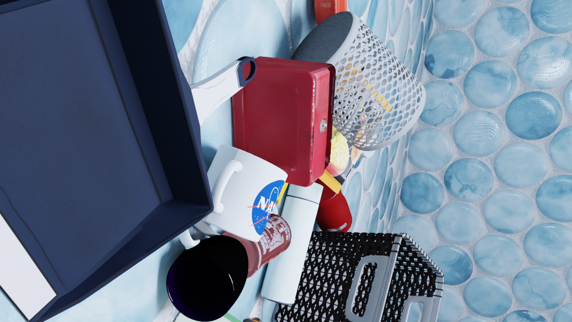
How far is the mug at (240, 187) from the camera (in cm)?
48.8
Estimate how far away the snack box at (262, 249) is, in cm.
62.0
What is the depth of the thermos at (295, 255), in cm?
77.7
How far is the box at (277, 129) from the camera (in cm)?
55.8
